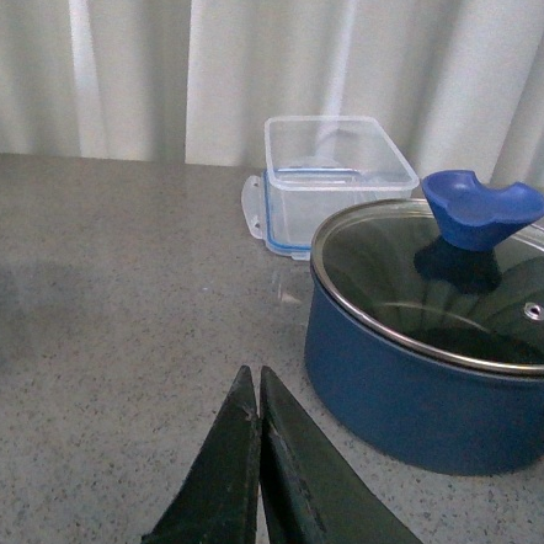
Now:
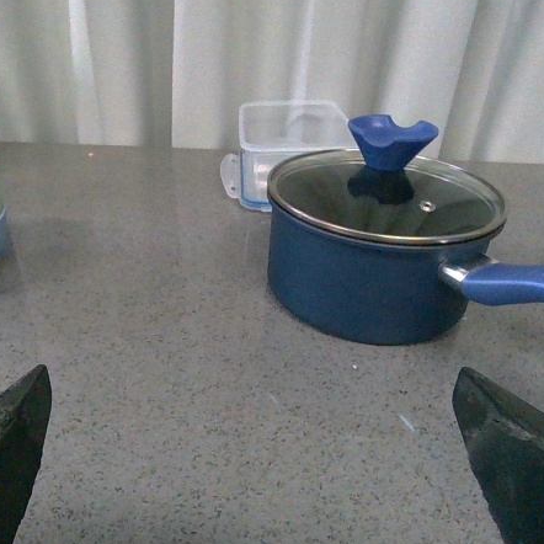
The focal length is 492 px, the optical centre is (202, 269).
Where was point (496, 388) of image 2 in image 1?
on the gripper
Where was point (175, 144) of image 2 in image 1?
[189, 159]
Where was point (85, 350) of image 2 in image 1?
[76, 474]
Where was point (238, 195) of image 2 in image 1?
[263, 234]
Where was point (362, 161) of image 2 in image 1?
[430, 222]
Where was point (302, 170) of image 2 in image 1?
[351, 231]
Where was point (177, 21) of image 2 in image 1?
[194, 22]
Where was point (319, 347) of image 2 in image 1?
[375, 477]
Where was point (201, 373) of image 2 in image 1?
hidden
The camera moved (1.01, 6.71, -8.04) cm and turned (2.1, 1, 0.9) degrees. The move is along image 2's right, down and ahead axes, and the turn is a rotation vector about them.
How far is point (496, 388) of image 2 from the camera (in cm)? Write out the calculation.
Same point in image 1: it moves with the camera, so can't triangulate
Estimated depth ≈ 9.1 cm
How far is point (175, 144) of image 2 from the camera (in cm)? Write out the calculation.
Same point in image 1: (189, 159)
Lens distortion: small
With the camera's turn undone = (189, 159) rotated by (-2.1, -1, -0.9) degrees = (179, 178)
Shift in y = 178 - 144 = 34 px
Pixels from centre = 178 - 269 = -91 px
Depth = (focal length · move down - pixels from centre · move ahead) / shift = (492 · 6.71 - (-91) · (-8.04)) / 34 = (3301.32 - 731.64) / 34 = 2569.68 / 34 = 75.6 cm
